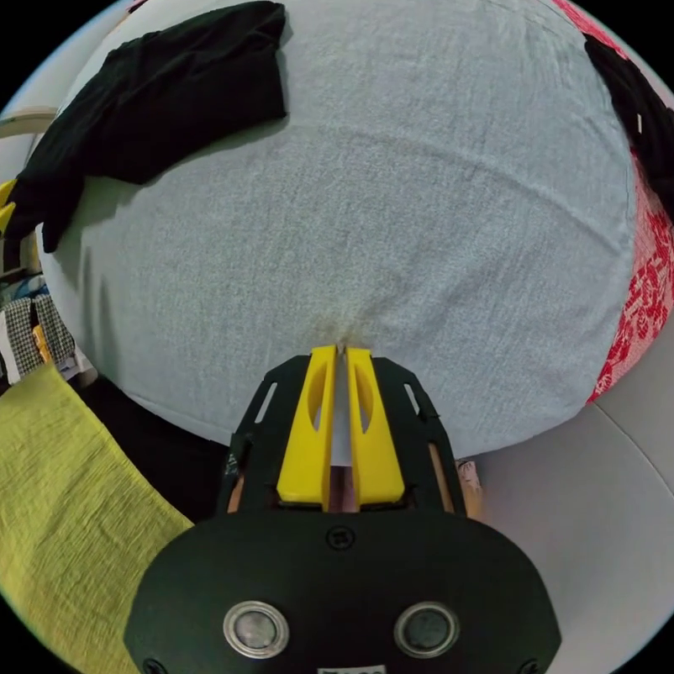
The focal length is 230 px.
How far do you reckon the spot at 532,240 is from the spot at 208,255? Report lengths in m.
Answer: 0.28 metres.
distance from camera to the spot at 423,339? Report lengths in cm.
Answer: 19 centimetres.
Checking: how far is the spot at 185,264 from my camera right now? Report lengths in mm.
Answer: 192 millimetres.
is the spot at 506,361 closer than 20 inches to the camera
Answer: Yes.
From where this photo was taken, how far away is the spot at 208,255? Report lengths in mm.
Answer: 187 millimetres.
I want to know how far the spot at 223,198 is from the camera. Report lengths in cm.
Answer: 17 centimetres.
